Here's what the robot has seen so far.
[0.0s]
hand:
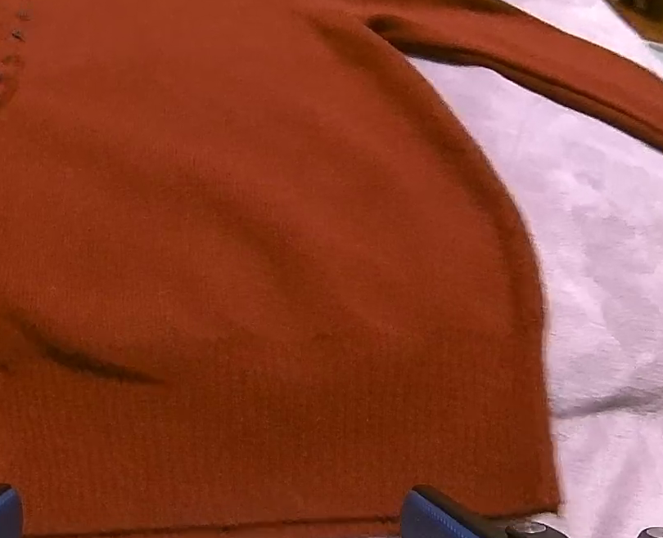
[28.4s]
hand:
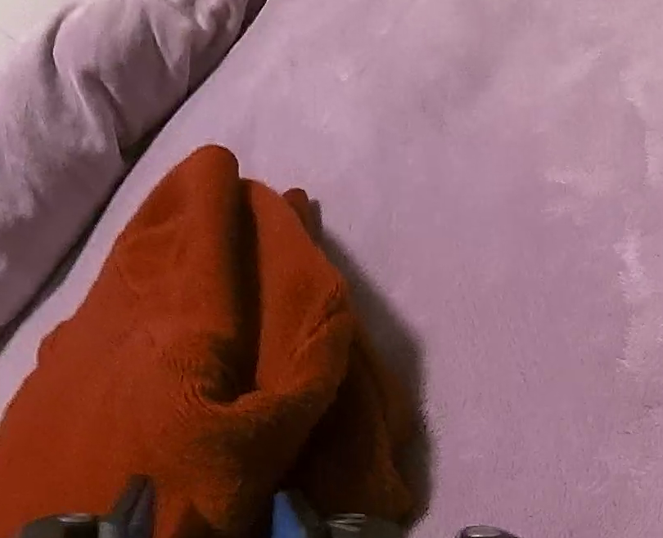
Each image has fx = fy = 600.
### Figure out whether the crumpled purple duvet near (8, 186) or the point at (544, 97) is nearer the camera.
point at (544, 97)

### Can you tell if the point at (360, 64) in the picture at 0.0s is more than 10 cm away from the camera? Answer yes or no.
yes

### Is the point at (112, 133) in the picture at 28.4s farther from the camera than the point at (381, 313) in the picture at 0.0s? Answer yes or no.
yes

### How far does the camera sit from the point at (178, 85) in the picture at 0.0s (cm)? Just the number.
31.1

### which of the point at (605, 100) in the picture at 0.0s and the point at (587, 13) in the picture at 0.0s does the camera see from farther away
point at (587, 13) in the picture at 0.0s

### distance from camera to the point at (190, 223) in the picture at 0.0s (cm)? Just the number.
24.0

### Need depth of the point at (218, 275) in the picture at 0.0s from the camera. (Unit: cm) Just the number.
22.5

